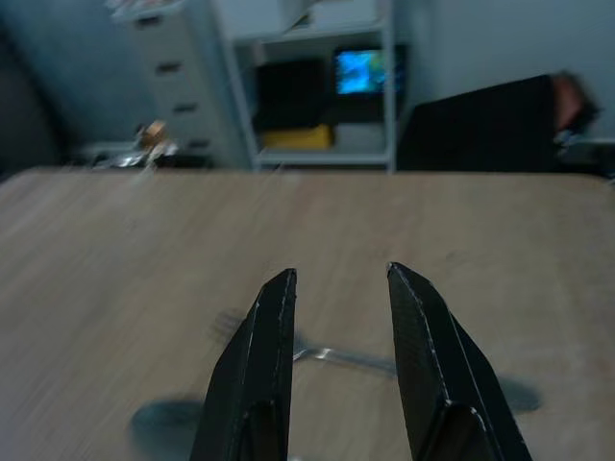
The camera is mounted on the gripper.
How far into the scene is point 183,254, counting from the camera?

About 368 millimeters

Depth-wise, which is further back, point 100,250 or point 49,403?

Point 100,250

How much distance lies between point 469,345 and point 100,250, point to point?

About 406 millimeters

What's the camera depth reading for point 257,208?

About 400 millimeters

What's the distance to point 537,307 from the camera position?

About 267 millimeters

Depth-wise, which is further back, point 76,371 or point 469,345?

Point 76,371

